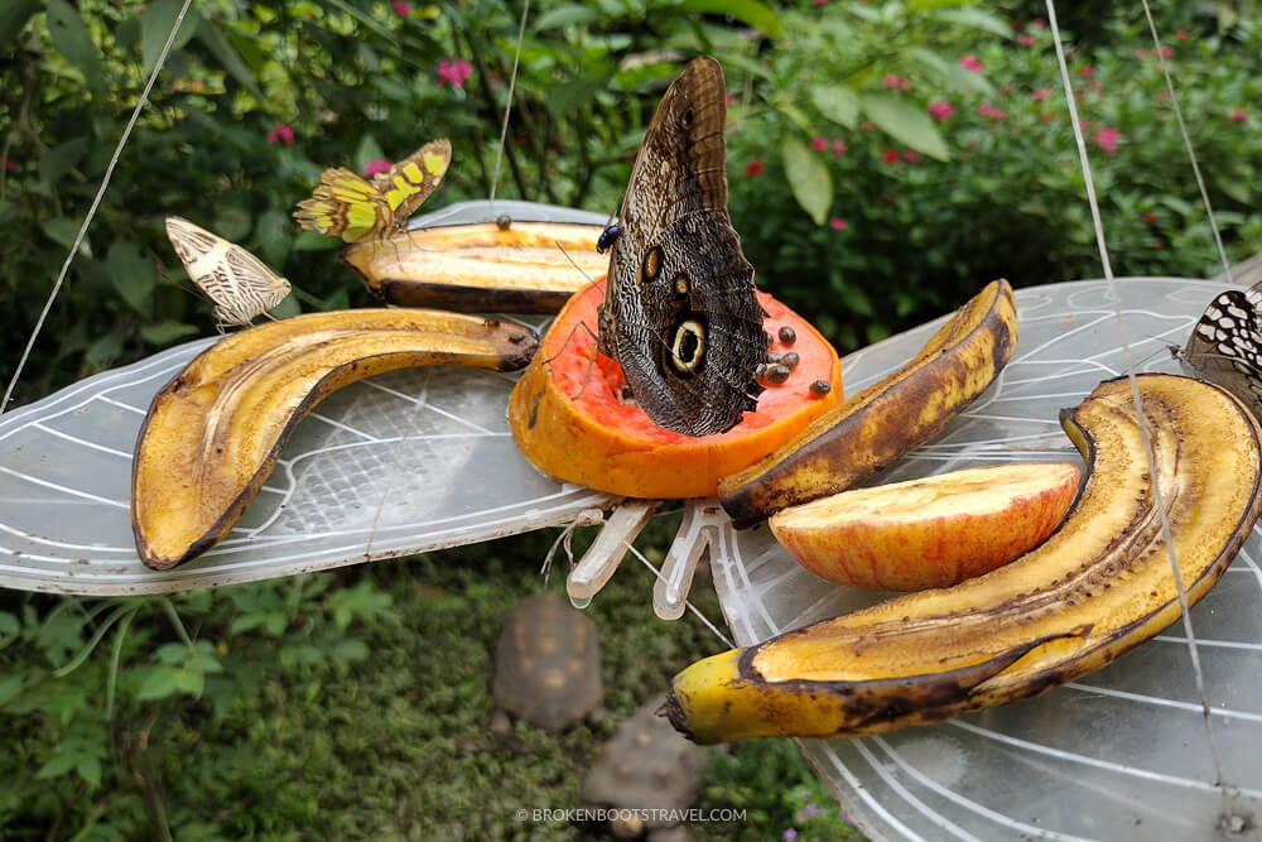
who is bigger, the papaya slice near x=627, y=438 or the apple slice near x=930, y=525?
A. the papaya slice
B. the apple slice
A. the papaya slice
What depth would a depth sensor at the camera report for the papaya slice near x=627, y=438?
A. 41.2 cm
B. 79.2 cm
A. 41.2 cm
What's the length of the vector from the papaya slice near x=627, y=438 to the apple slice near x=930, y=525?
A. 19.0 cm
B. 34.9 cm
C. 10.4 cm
C. 10.4 cm
